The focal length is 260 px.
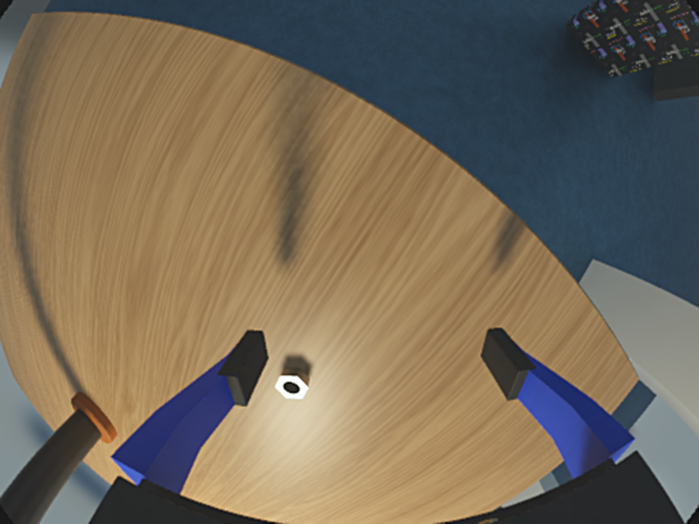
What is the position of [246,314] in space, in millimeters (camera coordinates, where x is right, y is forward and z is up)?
(-64, 155, -33)

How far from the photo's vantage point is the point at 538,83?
798mm

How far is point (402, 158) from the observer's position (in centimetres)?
12.9

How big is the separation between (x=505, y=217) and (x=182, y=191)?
193 millimetres

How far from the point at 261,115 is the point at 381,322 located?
13.7 centimetres

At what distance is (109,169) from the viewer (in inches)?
5.14

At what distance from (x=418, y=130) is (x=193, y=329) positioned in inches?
39.17

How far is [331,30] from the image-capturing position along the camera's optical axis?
791 millimetres

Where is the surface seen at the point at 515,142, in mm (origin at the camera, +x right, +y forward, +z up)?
(700, 887, 504)

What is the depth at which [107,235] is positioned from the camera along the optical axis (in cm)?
14.4

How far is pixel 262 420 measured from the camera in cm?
18.1

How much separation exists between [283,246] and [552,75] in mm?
1480

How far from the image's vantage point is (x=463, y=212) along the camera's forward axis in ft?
0.44

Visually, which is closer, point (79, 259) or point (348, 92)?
point (348, 92)

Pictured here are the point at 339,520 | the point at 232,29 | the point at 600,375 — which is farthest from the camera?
the point at 232,29

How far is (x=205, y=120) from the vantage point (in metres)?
0.12

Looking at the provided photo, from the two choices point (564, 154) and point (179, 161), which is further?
point (564, 154)

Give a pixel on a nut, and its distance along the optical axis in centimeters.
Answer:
[291,388], 16.4 centimeters
